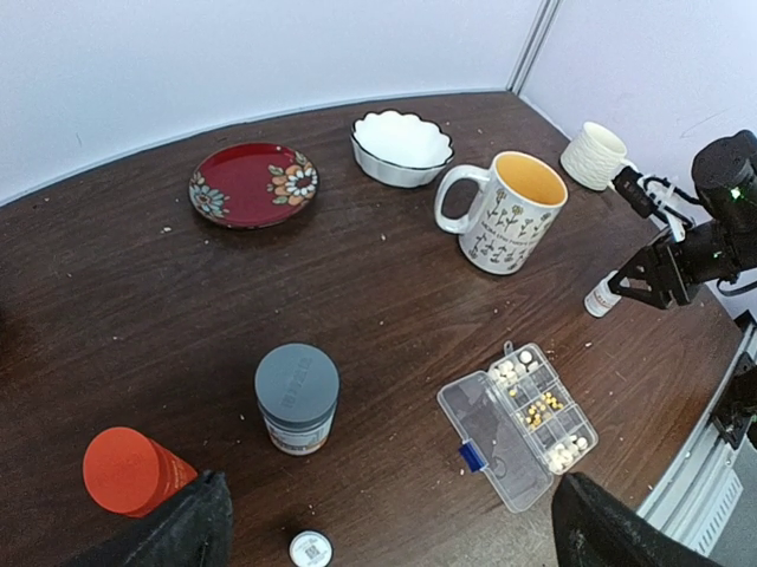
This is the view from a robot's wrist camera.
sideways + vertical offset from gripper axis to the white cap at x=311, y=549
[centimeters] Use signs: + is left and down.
(5.3, 15.9)

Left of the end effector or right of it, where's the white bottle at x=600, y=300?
right

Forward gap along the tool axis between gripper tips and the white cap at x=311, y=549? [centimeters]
7.0

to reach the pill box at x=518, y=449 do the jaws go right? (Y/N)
Y

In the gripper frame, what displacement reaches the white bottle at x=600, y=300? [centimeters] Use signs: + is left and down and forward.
(-25.1, 10.0, 33.5)

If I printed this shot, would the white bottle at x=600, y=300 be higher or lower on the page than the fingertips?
higher

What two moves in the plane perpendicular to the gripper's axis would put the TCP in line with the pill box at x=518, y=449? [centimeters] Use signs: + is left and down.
(-11.8, 18.5)

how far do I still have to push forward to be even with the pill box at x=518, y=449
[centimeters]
18.8

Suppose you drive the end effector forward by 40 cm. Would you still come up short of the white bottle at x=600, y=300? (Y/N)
N

